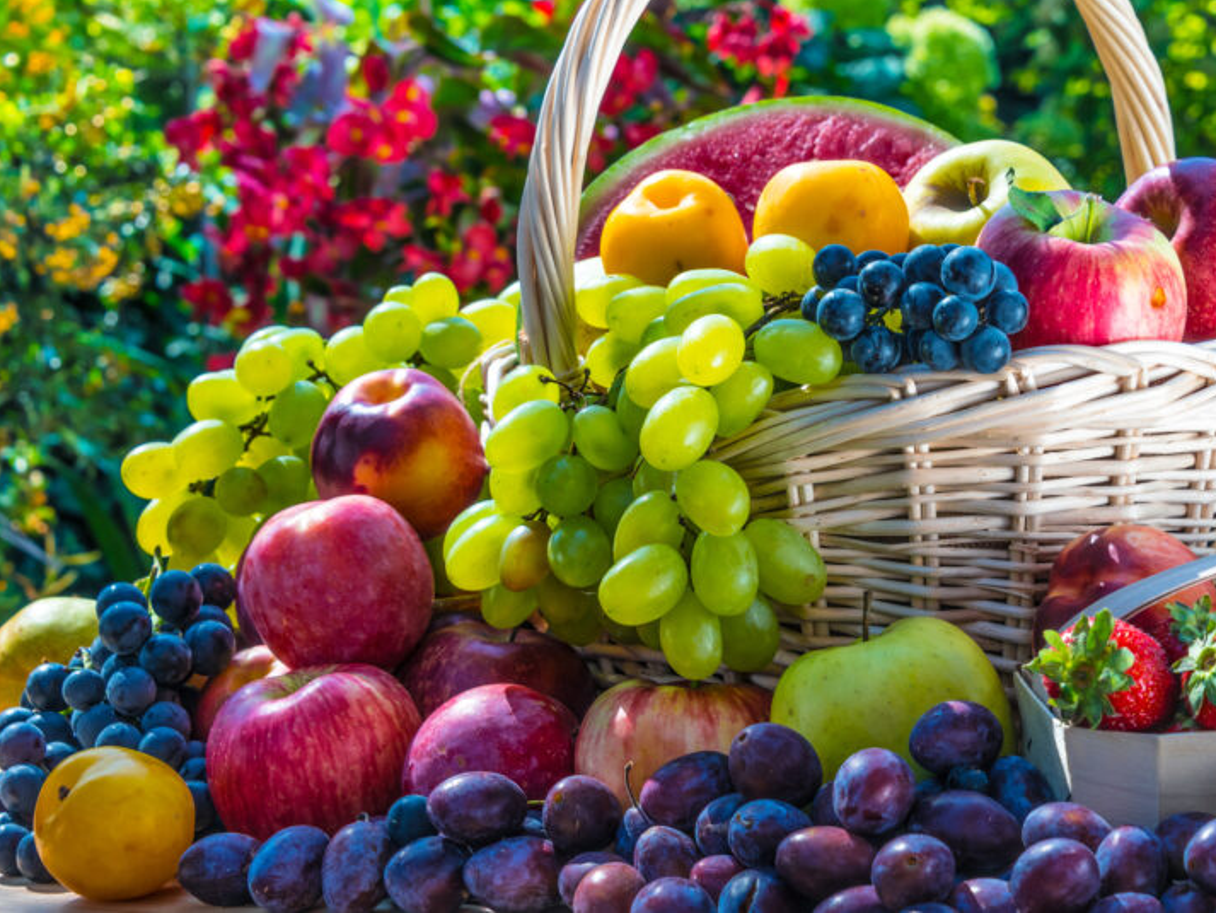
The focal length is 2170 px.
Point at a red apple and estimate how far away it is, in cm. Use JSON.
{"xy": [309, 750], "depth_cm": 75.2}
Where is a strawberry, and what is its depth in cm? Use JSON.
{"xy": [1105, 676], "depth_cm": 64.6}
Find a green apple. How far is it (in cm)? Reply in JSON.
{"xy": [884, 688], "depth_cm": 72.8}
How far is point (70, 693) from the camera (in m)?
0.804
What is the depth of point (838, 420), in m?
0.760
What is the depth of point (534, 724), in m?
0.765
